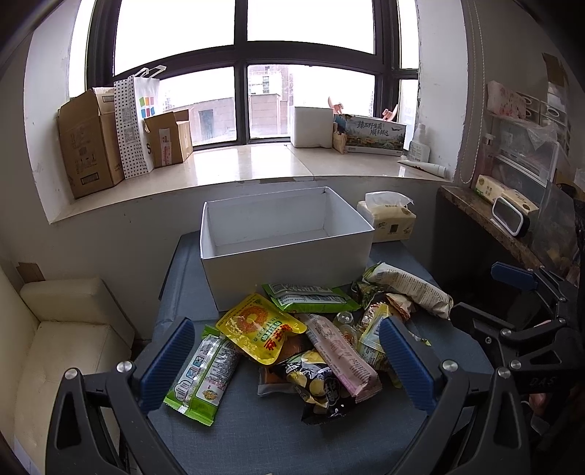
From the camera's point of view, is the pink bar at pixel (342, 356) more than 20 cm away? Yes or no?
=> yes
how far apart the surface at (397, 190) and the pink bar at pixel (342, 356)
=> approx. 55.9 cm
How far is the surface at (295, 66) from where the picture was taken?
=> approx. 78.8 cm
